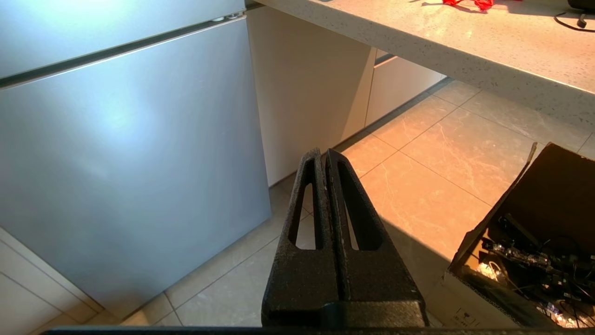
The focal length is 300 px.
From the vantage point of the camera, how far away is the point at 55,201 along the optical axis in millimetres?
610

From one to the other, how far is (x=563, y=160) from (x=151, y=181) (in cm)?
117.7

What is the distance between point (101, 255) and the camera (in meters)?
0.755

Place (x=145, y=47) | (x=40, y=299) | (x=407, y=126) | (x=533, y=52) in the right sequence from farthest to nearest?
(x=407, y=126) → (x=40, y=299) → (x=145, y=47) → (x=533, y=52)

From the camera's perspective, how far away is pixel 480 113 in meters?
1.671

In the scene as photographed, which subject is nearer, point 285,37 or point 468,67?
point 468,67

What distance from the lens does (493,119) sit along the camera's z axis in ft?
5.361

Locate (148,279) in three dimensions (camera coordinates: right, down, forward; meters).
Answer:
(-0.463, 0.342, 0.913)

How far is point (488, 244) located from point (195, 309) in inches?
40.93

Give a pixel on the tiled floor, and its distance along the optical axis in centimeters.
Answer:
(418, 154), 146.2 centimeters

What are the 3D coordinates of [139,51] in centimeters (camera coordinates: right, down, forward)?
(-30.4, -22.2, 56.5)

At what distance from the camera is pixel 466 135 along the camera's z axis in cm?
154.6

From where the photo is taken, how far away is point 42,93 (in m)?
0.500

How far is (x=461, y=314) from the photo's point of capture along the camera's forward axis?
828 millimetres

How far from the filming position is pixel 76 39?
0.494m

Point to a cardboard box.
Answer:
(534,241)

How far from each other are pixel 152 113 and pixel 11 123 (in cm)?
22.7

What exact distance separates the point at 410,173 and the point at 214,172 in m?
0.918

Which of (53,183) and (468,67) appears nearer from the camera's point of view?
(468,67)
